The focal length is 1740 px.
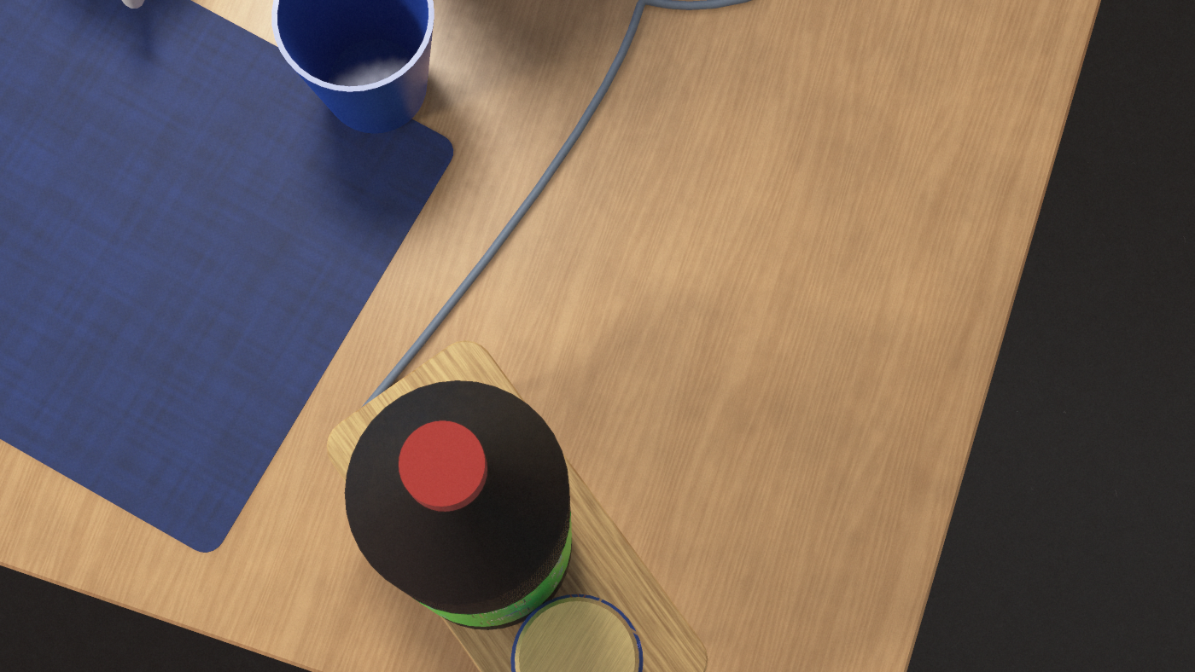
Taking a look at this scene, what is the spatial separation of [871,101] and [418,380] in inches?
13.20

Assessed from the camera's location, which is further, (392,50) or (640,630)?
(392,50)

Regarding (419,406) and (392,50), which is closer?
(419,406)

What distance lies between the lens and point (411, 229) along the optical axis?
3.401 feet

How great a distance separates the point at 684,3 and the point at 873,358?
9.64 inches

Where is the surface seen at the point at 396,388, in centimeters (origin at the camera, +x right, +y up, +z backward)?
(-10.7, -2.8, -92.6)

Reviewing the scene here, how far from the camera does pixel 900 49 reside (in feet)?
3.49

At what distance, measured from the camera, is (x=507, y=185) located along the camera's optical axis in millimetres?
1043

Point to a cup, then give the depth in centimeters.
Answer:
(359, 55), 105.4 centimeters

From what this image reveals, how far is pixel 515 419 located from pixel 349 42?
0.45 metres

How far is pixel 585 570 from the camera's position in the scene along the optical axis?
2.977ft

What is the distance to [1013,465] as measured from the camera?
6.390ft

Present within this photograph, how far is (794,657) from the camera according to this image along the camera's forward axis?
987mm

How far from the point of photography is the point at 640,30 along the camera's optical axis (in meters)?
1.06

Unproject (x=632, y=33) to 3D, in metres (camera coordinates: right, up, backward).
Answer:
(0.021, 0.184, -1.059)

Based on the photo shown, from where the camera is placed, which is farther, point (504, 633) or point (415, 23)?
point (415, 23)

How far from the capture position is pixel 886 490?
1.01 metres

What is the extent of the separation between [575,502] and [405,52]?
31.3 cm
